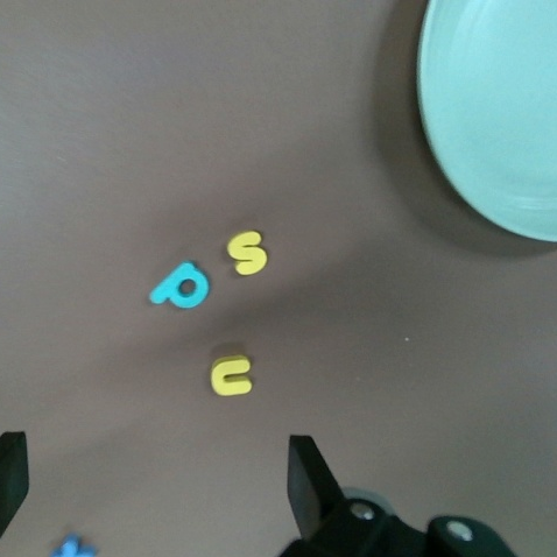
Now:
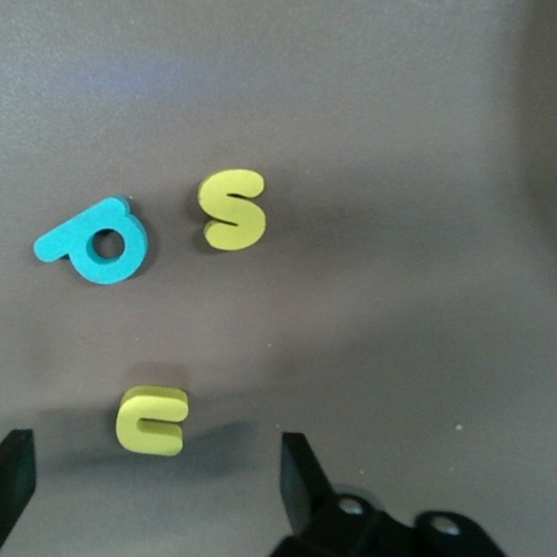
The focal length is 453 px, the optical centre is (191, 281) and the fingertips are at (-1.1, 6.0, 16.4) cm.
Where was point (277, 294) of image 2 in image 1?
[282, 290]
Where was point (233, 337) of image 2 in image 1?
[264, 319]
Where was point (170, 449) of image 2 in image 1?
[245, 388]
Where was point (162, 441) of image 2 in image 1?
[239, 385]
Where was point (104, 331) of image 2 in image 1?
[194, 333]
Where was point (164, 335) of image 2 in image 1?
[227, 326]
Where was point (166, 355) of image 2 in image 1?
[230, 338]
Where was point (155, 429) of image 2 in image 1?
[234, 379]
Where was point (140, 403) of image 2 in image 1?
[222, 367]
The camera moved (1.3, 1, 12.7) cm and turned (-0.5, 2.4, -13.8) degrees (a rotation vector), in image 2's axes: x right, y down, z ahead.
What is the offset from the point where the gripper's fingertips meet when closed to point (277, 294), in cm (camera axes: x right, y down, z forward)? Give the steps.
In image 1: (282, 290)
Lens distortion: small, but the point shifts too little to triangulate reliably
Depth: about 15.4 cm
Right of the camera = (x - centre x) * depth / focal length = (277 - 191) * 15.4 / 453 = 2.9 cm
Down from the camera = (y - centre y) * depth / focal length = (294 - 281) * 15.4 / 453 = 0.4 cm
From the fingertips = (right, down, depth) - fingertips = (2.9, 0.4, 15.4) - (-1.1, 6.0, 16.4) = (4.0, -5.6, -1.0) cm
Would the fingertips close on that exact spot? no
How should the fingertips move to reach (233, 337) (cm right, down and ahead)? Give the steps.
In image 1: (264, 319)
Lens distortion: small
With the camera's turn undone = (264, 319) rotated by (0.5, -2.4, 13.8) degrees = (234, 329)
Disparity in y = 329 - 337 = -8 px, too small to triangulate
Depth: about 15.8 cm
Right of the camera = (x - centre x) * depth / focal length = (233 - 191) * 15.8 / 453 = 1.5 cm
Down from the camera = (y - centre y) * depth / focal length = (337 - 281) * 15.8 / 453 = 2.0 cm
From the fingertips = (right, down, depth) - fingertips = (1.5, 2.0, 15.8) - (-1.1, 6.0, 16.4) = (2.6, -4.0, -0.6) cm
Would the fingertips close on that exact spot? no
